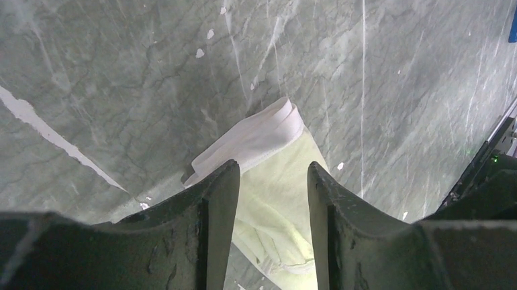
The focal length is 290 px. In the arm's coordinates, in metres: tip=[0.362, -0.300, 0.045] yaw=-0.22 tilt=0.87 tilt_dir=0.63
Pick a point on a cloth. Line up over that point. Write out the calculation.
Cloth: pixel (269, 144)
Where the gripper would land: (253, 155)
Gap right in the image ≈ 0.010 m
Gap up in the image ≈ 0.004 m
Image right, in the arm's axes = (cos(yaw), sin(yaw)) = (cos(-0.22), sin(-0.22)) = (0.976, -0.218)
Image up, in the arm's axes = (-sin(yaw), cos(yaw)) = (0.218, 0.976)
Move = gap right * image right + gap up * image up = 0.010 * (0.976, -0.218) + 0.004 * (0.218, 0.976) = (0.011, 0.002) m
New position = tip + move = (0.362, -0.300) + (0.011, 0.002) = (0.373, -0.298) m
Length of the move = sqrt(0.011^2 + 0.002^2) = 0.011 m
Lined up already (within 0.02 m)? 0.011 < 0.02, so yes
